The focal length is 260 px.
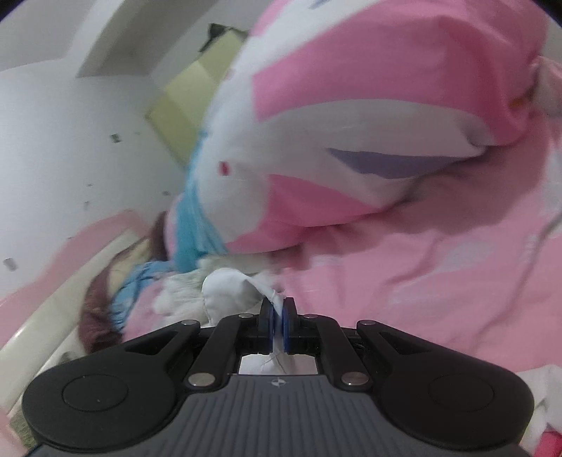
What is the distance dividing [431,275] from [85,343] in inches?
43.75

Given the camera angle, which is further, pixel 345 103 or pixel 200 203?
pixel 200 203

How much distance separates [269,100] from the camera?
24.4 centimetres

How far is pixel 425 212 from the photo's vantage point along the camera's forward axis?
0.274m

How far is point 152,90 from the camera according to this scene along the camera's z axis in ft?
6.796

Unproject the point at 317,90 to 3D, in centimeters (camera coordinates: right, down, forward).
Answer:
(3.5, -13.6, 20.8)

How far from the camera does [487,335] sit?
0.493ft

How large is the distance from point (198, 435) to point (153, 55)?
120.33 inches

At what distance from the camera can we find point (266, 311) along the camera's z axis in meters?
0.109

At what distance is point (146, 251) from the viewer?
47.75 inches

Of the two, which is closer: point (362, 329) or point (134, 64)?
point (362, 329)

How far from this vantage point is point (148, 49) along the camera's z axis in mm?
1968

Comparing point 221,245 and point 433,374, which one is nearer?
point 433,374

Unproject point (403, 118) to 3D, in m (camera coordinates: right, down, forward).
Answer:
(0.105, -0.103, 0.188)

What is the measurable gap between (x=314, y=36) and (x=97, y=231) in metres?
1.468

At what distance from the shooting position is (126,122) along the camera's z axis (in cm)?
170.9

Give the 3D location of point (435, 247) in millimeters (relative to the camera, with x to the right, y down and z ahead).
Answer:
(164, 7, 242)

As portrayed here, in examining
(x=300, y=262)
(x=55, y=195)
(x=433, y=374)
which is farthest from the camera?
(x=55, y=195)

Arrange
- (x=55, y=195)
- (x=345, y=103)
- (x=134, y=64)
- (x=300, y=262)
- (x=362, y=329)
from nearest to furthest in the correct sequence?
(x=362, y=329)
(x=345, y=103)
(x=300, y=262)
(x=55, y=195)
(x=134, y=64)

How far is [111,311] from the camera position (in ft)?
2.987

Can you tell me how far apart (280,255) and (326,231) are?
0.404 feet

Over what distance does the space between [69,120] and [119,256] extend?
1182 millimetres

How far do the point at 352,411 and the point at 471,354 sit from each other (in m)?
0.181
